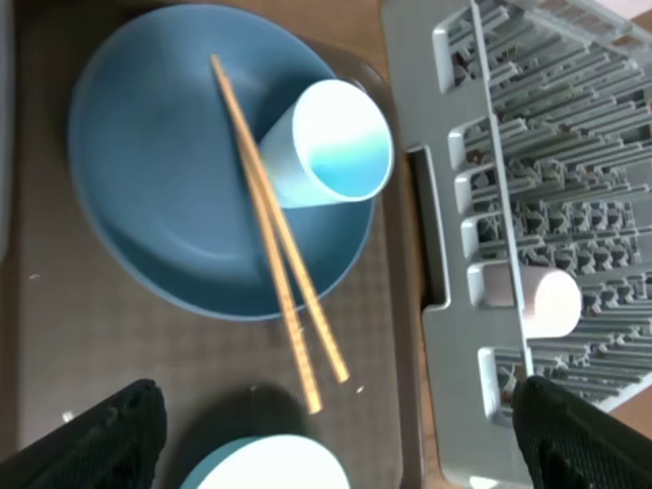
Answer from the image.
Prompt: For the point at [375, 334] and the point at [135, 321], how much farther from the camera is the first?
a) 16.1 centimetres b) 37.6 centimetres c) 10.6 centimetres d) 24.6 centimetres
Response: c)

Prompt: Which lies at the greater depth: the point at [636, 328] or the point at [250, 68]?
a) the point at [636, 328] b) the point at [250, 68]
Response: a)

Prompt: Tell me the distance from the camera to the point at [523, 250].
a) 49.9 centimetres b) 215.9 centimetres c) 449.0 centimetres d) 103.8 centimetres
Response: a)

Prompt: Looking at this photo, what's the depth of the point at [580, 118]?
a) 60.4 centimetres b) 19.7 centimetres c) 41.6 centimetres d) 28.6 centimetres
Response: a)

Prompt: How far away from the viewer does the point at [423, 321] sit?
a) 21.2 centimetres b) 81.1 centimetres c) 41.4 centimetres
Response: c)

